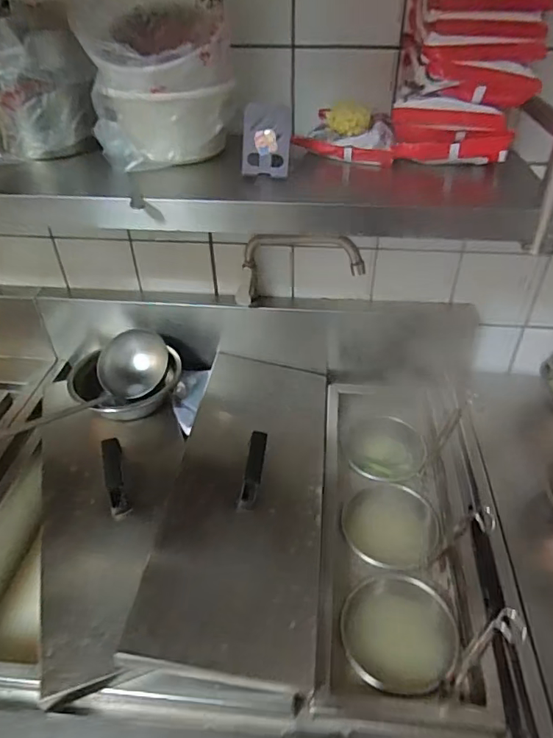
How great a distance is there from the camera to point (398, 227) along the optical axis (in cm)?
86.4

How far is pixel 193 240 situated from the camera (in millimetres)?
923

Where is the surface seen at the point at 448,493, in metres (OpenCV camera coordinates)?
(0.277, 0.200, 0.799)

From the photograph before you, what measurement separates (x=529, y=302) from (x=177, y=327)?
0.695 m

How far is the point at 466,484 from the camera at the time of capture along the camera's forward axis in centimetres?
80.6

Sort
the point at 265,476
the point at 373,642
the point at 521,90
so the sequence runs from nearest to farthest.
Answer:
the point at 521,90 < the point at 373,642 < the point at 265,476

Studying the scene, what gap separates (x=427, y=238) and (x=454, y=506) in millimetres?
451

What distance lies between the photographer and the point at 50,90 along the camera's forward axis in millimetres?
658

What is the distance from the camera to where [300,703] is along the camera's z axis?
0.574 metres

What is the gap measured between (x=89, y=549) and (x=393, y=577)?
0.439 meters

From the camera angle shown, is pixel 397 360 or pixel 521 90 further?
pixel 397 360

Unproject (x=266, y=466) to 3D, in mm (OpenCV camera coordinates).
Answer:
(-16, 156, 803)

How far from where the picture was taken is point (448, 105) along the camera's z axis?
0.619 m

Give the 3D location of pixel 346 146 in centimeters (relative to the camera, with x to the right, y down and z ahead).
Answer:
(9.3, -29.1, 66.5)

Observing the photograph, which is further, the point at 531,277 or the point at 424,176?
the point at 531,277

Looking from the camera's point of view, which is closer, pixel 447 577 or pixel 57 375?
pixel 447 577

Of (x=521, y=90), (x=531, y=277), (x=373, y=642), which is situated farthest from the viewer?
(x=531, y=277)

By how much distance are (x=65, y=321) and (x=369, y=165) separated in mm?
820

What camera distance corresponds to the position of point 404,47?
696mm

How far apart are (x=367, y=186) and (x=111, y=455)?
0.541 meters

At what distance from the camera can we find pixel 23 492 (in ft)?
2.776

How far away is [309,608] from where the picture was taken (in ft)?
2.056

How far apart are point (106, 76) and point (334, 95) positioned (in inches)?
12.86
